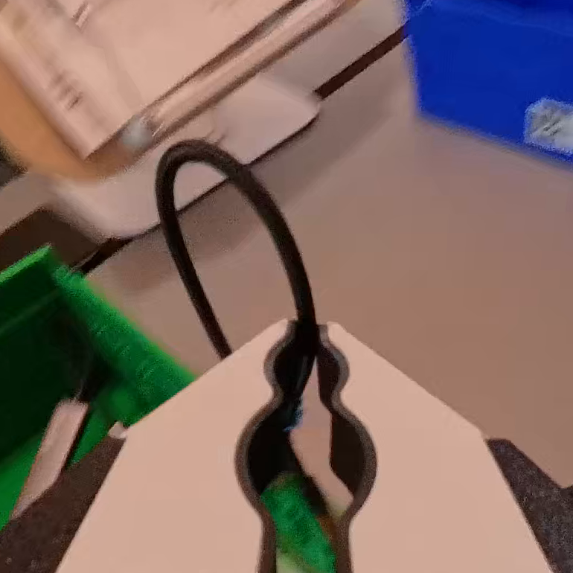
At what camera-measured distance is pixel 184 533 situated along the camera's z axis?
7.5 cm

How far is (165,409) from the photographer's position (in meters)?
0.10

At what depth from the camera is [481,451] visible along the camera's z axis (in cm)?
9.0

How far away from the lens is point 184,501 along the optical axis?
8.1cm

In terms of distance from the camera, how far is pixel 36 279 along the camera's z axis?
0.35 m

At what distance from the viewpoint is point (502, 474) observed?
0.279ft

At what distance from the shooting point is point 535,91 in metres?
0.45
